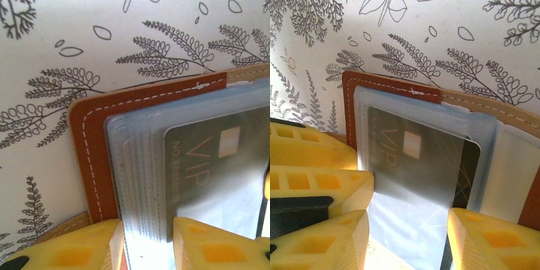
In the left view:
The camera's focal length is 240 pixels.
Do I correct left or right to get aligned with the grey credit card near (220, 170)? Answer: right
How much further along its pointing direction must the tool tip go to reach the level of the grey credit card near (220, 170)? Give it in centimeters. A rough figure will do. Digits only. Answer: 1
